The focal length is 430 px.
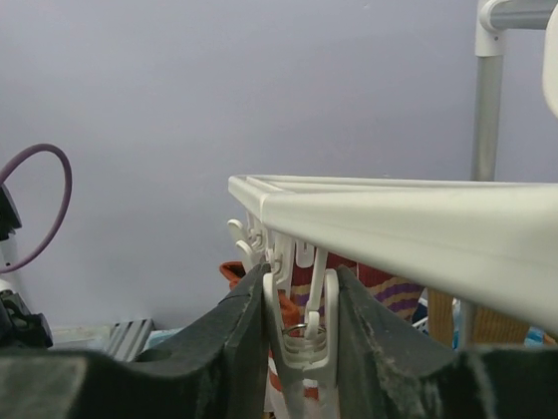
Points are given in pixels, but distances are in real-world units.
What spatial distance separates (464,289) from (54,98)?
35.47 inches

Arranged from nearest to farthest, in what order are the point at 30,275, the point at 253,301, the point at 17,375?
the point at 17,375
the point at 253,301
the point at 30,275

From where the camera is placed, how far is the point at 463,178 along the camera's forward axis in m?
0.843

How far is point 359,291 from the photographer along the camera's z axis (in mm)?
111

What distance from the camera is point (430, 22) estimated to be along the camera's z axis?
748mm

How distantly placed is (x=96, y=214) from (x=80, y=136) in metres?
0.160

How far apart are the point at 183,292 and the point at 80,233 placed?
9.67 inches

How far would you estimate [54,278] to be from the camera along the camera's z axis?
0.956 meters

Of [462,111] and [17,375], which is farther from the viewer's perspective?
[462,111]

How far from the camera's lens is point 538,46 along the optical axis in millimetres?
702

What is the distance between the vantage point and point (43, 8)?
2.525ft

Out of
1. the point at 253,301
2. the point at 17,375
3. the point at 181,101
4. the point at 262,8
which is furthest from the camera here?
the point at 181,101

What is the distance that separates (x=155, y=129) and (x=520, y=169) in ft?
2.265

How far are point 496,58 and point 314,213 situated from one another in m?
0.359

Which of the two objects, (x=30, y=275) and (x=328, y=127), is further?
(x=30, y=275)

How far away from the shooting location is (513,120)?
0.750 metres

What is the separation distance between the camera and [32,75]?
2.654 feet

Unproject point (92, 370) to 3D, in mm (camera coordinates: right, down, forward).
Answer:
(-15, 13, 34)

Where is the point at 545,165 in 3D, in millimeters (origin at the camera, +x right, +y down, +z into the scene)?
(496, -83, 770)

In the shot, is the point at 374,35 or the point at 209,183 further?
the point at 209,183

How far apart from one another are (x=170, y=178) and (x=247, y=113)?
20.0 centimetres

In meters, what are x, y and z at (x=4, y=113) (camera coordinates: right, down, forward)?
(-0.512, -0.179, 0.835)

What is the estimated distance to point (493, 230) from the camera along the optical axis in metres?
0.066
